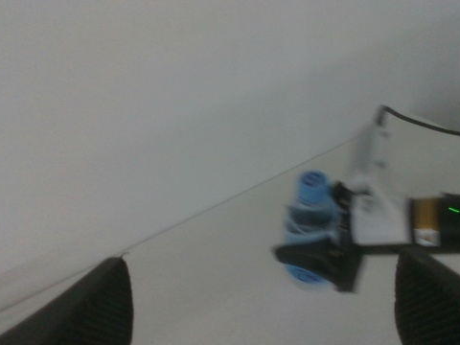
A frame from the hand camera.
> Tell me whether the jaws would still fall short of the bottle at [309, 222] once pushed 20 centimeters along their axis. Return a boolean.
True
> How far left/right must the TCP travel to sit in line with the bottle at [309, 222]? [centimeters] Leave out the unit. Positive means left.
-5.6
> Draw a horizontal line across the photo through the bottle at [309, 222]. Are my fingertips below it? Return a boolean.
True
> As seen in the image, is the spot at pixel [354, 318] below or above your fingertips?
Below
